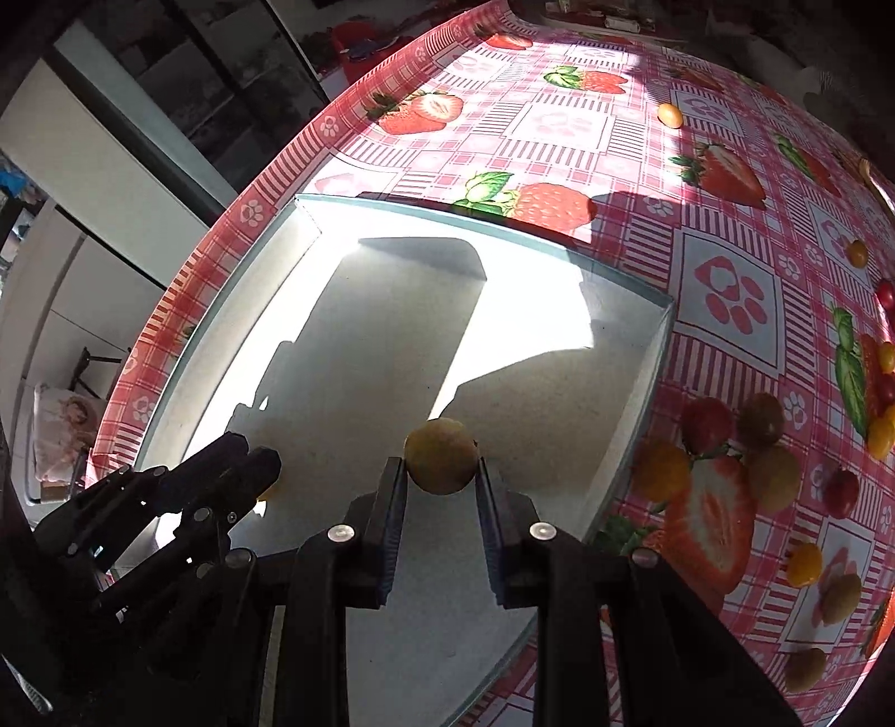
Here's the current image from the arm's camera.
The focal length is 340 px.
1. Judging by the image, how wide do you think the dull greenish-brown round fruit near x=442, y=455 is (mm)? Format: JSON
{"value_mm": 25}
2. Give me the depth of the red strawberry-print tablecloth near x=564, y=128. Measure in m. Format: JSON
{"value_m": 0.191}
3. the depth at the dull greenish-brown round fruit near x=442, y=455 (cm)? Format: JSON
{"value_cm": 11.3}
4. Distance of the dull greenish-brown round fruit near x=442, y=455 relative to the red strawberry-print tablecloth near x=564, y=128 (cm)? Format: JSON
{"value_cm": 24.4}
